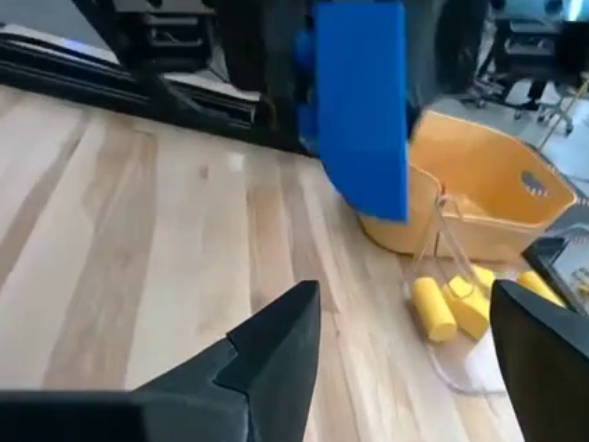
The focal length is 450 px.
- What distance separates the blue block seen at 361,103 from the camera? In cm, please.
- ~9.9cm
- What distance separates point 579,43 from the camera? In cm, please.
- ~15.6cm
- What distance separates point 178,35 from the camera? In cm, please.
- ~18.6cm
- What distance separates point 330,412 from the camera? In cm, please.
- ~34.4cm
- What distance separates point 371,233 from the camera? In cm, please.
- ~53.6cm
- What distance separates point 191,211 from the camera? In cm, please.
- ~48.5cm
